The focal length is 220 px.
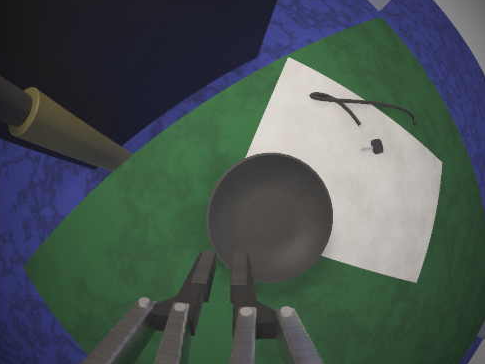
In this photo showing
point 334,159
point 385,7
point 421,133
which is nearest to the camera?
point 334,159

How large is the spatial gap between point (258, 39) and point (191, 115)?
789mm

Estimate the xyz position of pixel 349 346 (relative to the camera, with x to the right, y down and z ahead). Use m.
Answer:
(0.188, 0.294, 0.275)

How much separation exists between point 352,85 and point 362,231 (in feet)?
0.807

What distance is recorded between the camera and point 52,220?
0.778 meters

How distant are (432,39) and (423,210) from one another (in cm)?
258.3

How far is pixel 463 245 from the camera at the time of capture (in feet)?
1.113

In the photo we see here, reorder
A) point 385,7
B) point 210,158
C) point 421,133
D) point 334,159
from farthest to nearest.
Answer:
point 385,7 → point 421,133 → point 334,159 → point 210,158

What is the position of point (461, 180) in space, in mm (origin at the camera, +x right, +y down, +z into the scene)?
(559, -3, 353)

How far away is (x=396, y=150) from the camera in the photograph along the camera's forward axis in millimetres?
319

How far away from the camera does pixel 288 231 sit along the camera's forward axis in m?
0.275

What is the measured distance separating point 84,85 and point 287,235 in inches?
23.39

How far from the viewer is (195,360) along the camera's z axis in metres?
0.243

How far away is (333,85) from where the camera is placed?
312 millimetres

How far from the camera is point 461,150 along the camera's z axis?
1.193 feet

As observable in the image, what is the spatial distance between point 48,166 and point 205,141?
1079 millimetres

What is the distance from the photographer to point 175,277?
25.4 centimetres

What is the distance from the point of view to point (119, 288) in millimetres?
241

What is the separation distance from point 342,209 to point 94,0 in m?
0.587

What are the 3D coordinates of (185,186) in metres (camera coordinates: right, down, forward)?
(-0.072, 0.006, 0.267)

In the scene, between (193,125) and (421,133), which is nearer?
(193,125)

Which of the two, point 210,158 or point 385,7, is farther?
point 385,7

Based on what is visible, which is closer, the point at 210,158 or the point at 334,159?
the point at 210,158
